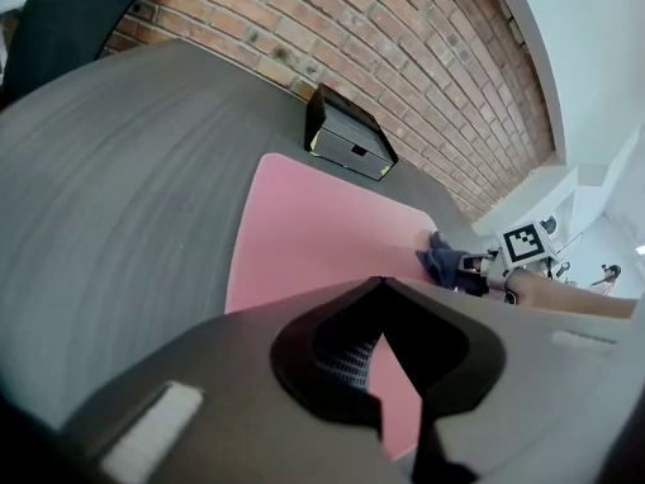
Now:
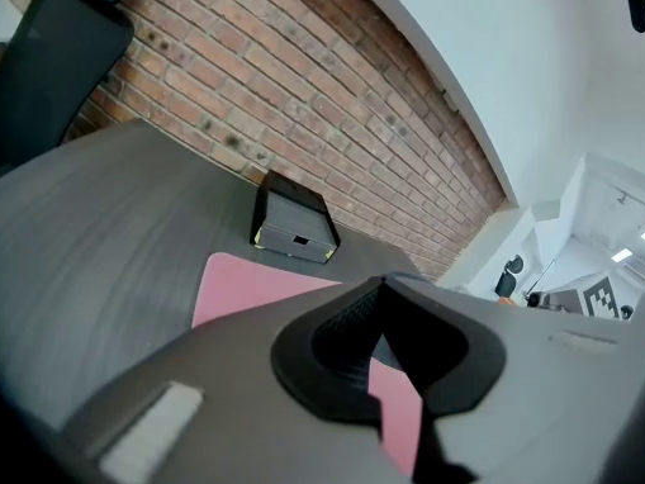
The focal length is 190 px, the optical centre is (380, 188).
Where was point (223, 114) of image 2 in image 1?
[271, 24]
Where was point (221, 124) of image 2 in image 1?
[268, 35]
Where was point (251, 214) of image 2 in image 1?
[304, 123]
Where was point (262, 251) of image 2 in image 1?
[318, 158]
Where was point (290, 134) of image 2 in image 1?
[344, 47]
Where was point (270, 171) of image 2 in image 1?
[321, 86]
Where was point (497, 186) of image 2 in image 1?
[549, 137]
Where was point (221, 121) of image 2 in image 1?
[268, 31]
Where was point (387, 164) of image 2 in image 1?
[443, 89]
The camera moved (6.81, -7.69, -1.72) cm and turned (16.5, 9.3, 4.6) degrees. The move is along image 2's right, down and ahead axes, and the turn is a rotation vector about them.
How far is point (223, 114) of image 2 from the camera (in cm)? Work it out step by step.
Same point in image 1: (271, 24)
Lens distortion: too large to triangulate
Depth by eye ≈ 43.3 cm
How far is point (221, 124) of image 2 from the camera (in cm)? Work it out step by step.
Same point in image 1: (268, 35)
Lens distortion: too large to triangulate
Depth by eye ≈ 44.0 cm
